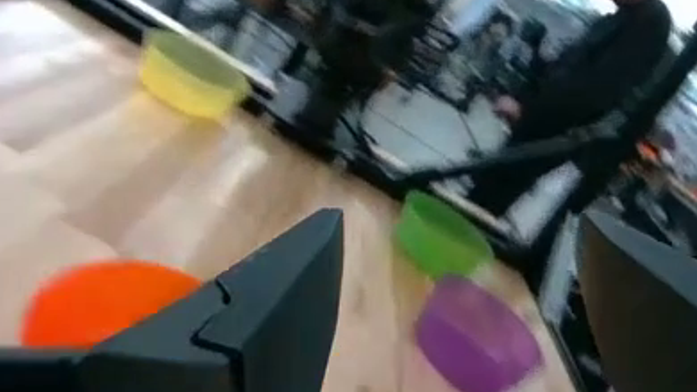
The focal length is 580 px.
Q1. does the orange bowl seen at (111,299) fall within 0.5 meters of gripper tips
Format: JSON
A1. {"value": true}

